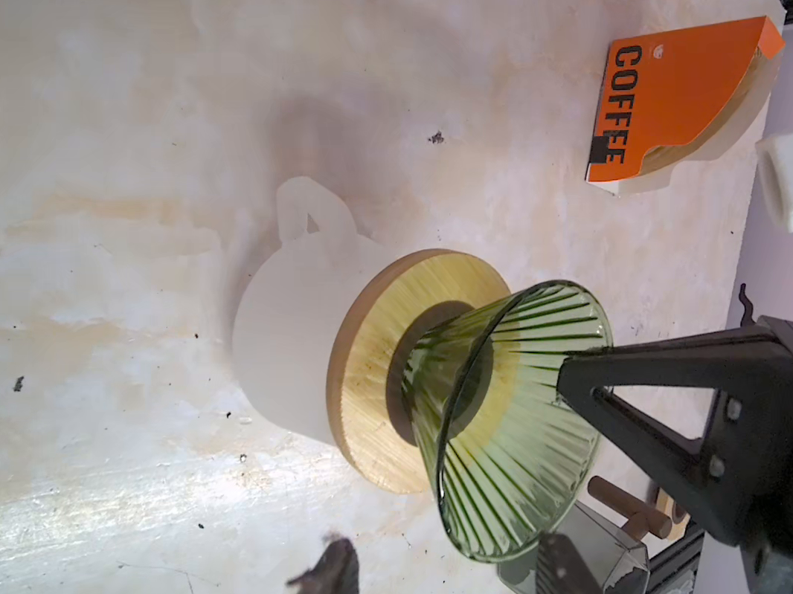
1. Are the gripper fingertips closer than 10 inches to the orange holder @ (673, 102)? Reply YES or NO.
NO
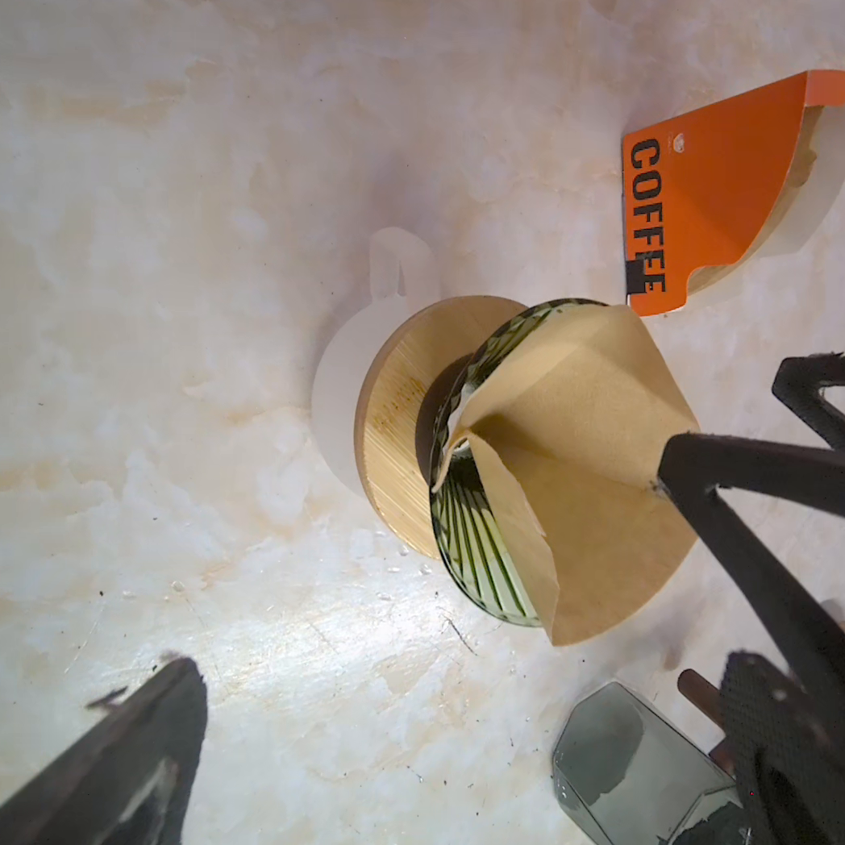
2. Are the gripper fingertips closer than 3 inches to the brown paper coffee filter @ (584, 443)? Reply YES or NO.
NO
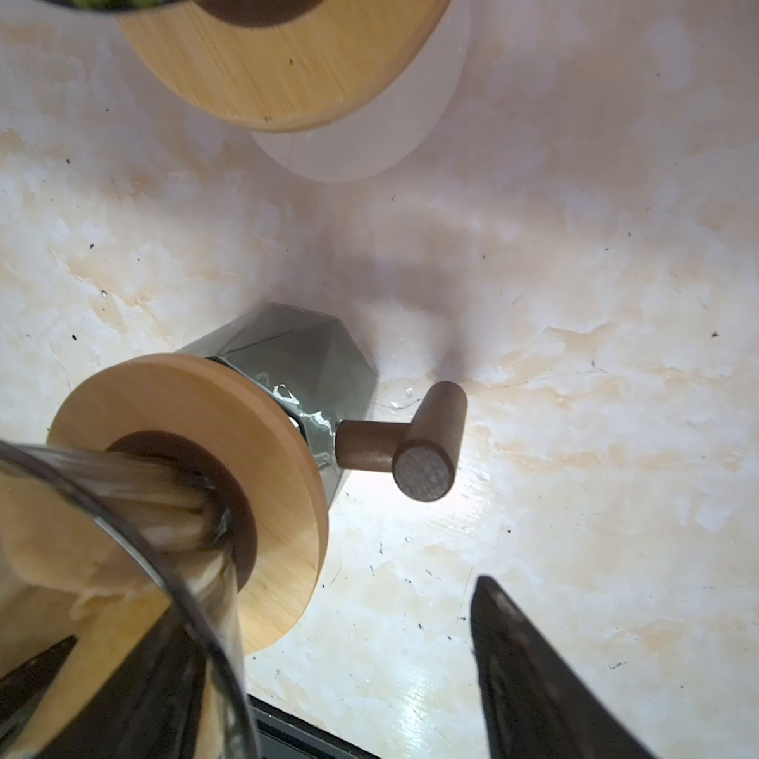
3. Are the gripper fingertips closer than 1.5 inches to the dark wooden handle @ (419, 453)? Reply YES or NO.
NO
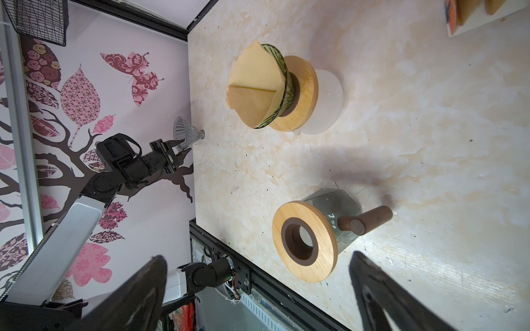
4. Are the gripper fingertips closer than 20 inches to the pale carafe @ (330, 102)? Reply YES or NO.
YES
